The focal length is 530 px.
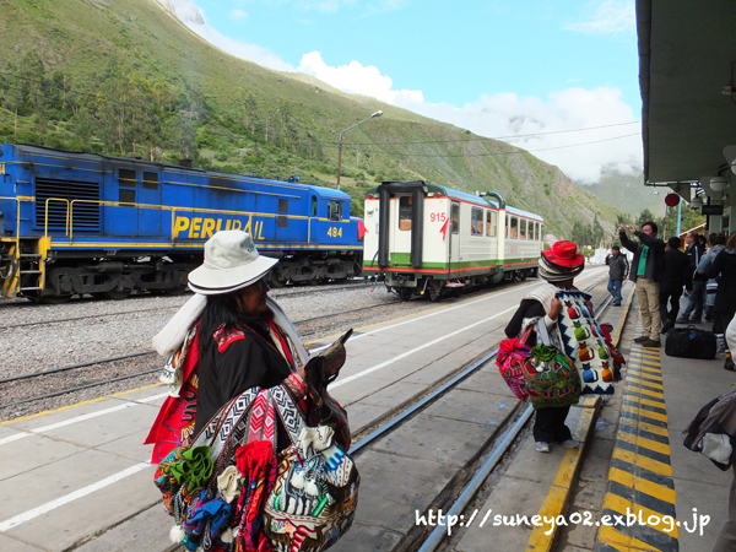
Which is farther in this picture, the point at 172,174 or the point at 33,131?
the point at 33,131

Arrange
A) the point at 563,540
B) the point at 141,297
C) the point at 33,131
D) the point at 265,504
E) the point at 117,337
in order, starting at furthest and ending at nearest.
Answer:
the point at 33,131
the point at 141,297
the point at 117,337
the point at 563,540
the point at 265,504

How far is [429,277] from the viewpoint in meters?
15.1

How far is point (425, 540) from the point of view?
10.7 feet

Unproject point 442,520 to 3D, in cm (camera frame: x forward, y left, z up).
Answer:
(347, -49, -161)

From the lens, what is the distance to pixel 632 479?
160 inches

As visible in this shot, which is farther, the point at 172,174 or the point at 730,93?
the point at 172,174

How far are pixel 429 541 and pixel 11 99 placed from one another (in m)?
65.9

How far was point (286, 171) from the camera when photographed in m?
59.2

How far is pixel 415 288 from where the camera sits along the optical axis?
52.6 feet

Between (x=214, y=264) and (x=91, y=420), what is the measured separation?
3.89 metres

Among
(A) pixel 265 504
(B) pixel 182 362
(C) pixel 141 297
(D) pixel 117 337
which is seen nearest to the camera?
(A) pixel 265 504

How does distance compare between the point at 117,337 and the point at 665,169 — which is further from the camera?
the point at 665,169

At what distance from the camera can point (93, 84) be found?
70.8 m

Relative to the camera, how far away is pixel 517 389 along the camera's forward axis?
14.0ft

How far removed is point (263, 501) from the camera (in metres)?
1.81

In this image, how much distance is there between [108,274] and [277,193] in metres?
7.14

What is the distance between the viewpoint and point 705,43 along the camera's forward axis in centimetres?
619

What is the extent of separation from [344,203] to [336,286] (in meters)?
4.43

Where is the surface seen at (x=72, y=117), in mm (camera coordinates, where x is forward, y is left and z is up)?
(57906, 32396, 17444)

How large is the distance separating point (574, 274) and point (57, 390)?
19.8ft

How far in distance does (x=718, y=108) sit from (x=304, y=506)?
9.95 metres

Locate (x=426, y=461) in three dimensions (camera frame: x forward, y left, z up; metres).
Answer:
(4.40, -0.49, -1.55)
